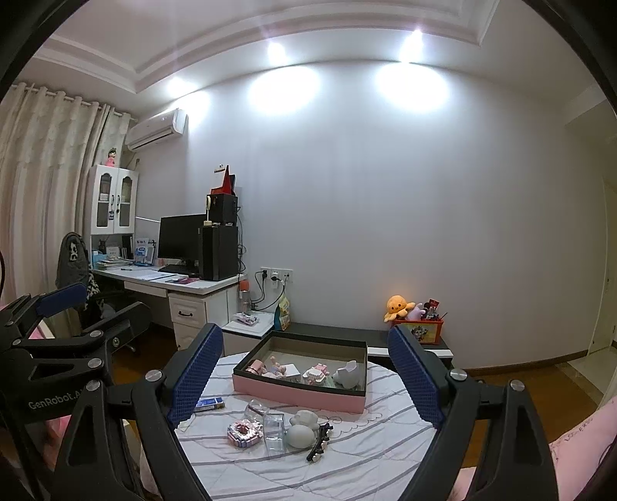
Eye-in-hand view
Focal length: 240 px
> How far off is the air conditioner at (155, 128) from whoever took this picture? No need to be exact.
168 centimeters.
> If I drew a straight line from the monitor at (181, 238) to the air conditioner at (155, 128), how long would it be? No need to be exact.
120 centimeters.
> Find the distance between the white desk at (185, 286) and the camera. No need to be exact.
126 centimeters.
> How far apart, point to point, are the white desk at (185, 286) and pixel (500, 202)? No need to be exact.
219 centimeters.
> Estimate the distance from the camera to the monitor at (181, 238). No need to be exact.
167 centimeters.
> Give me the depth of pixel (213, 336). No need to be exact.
10 centimeters.
